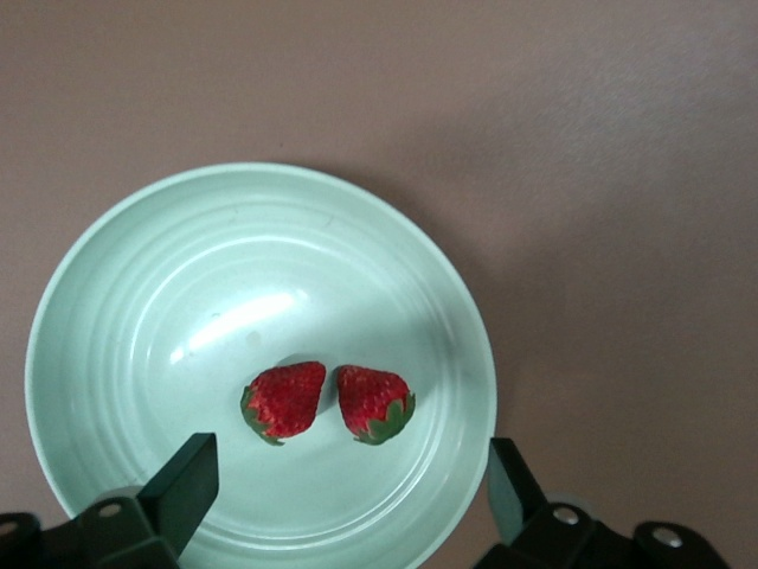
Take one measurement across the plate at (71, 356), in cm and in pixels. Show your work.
Real size: about 19.5 cm
Edge pixels: (26, 366), (493, 366)
Apparent size = 493 - 26 = 467 px
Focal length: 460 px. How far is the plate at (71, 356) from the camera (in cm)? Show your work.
Depth = focal length * real size / apparent size = 460 * 19.5 / 467 = 19.2 cm
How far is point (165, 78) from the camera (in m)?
0.20
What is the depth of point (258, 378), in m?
0.20
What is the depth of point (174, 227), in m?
0.20
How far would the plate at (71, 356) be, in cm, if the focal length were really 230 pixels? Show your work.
Depth = focal length * real size / apparent size = 230 * 19.5 / 467 = 9.6 cm
